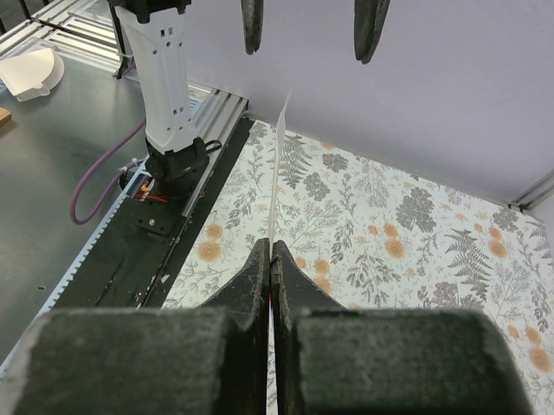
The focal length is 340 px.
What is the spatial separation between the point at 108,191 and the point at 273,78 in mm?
423

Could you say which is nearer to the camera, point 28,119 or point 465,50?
point 465,50

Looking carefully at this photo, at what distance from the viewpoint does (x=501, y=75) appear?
624 millimetres

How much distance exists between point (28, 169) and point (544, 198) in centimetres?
109.5

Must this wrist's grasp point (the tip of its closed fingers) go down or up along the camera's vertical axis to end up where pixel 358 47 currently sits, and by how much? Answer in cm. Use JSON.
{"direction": "up", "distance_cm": 7.6}

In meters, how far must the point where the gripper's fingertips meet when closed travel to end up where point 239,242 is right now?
0.465

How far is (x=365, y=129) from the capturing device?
31.49 inches

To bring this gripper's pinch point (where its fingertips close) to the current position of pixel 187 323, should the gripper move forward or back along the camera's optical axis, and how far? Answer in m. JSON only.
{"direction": "back", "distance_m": 0.116}

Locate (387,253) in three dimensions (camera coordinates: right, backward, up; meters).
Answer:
(0.215, -0.652, -0.087)

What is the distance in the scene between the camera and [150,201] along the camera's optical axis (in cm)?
60.8

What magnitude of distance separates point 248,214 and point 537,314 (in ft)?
1.903

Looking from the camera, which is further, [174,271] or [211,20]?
[211,20]

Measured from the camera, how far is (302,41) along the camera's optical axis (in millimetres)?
674

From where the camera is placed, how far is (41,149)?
0.636 m

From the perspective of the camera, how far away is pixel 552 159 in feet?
2.395

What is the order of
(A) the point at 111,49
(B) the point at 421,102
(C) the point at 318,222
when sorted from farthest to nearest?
(A) the point at 111,49 > (B) the point at 421,102 > (C) the point at 318,222

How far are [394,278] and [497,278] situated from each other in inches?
8.86

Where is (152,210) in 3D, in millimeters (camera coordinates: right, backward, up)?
(-217, -600, -3)

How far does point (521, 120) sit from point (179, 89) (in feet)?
2.200

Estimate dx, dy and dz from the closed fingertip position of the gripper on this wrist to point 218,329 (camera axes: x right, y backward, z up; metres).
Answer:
(-0.004, 0.114, 0.005)

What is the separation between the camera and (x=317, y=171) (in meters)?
0.736

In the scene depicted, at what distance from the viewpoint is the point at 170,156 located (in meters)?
0.505

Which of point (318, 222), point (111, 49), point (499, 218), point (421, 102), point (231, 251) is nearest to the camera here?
point (231, 251)

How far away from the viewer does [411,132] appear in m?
0.773

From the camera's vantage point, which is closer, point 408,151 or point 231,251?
point 231,251

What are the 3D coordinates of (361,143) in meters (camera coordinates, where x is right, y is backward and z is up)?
(0.212, -0.836, 0.162)

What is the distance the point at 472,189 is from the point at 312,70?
505 millimetres
